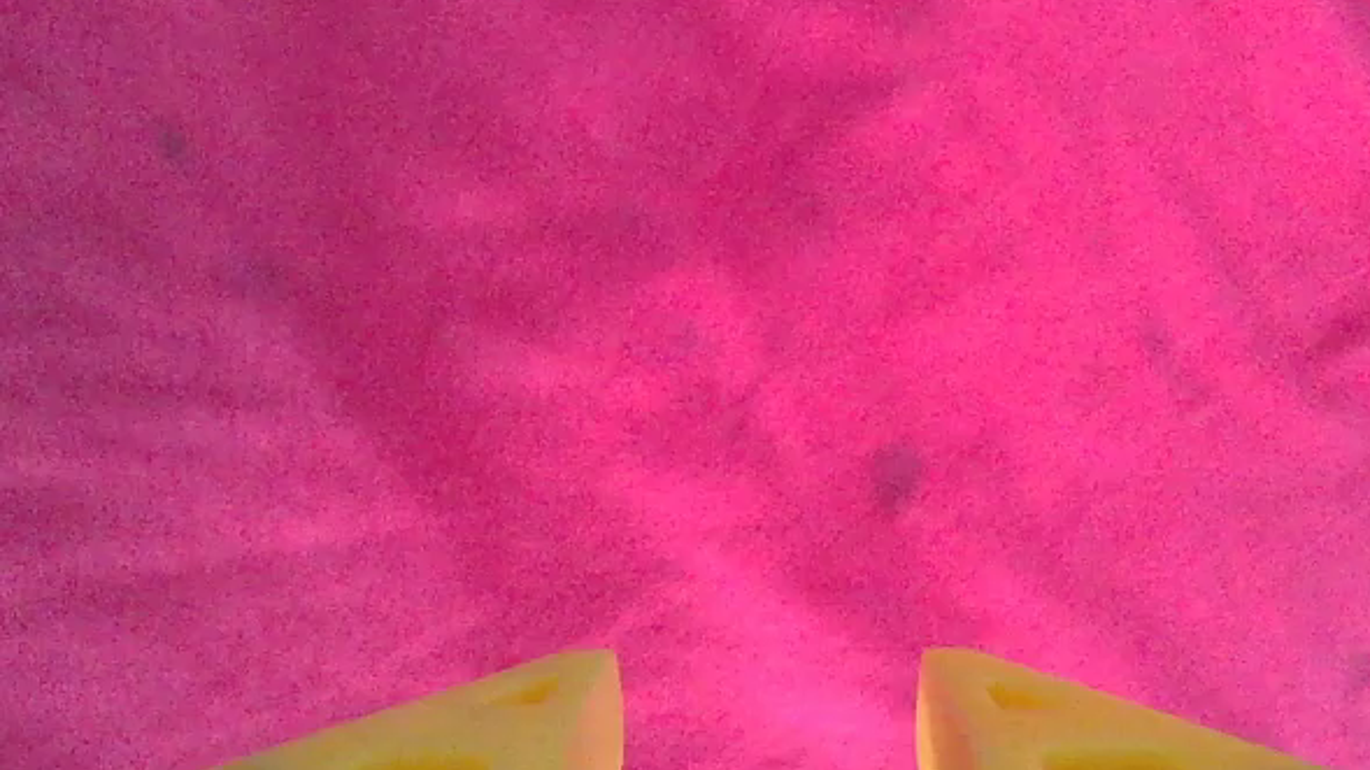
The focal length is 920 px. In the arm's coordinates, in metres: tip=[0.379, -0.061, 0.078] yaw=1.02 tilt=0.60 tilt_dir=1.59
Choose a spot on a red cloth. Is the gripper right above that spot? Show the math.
Red cloth: at (768, 245)
Where the gripper would land: (581, 535)
Error right in the picture ≈ 0.032 m
Error up in the picture ≈ 0.045 m
Picture right, in the arm's axes = (cos(yaw), sin(yaw)) = (cos(1.02), sin(1.02)) = (0.523, 0.852)
Picture up, in the arm's axes = (-sin(yaw), cos(yaw)) = (-0.852, 0.523)
Move = error right × picture right + error up × picture up = 0.032 × (0.523, 0.852) + 0.045 × (-0.852, 0.523) = (-0.022, 0.051) m
Goal = tip + move = (0.379, -0.061) + (-0.022, 0.051) = (0.357, -0.010) m
Length of the move = √((-0.022)² + 0.051²) = 0.056 m
Lined up (within 0.02 m)? 0.056 ≥ 0.02, so no
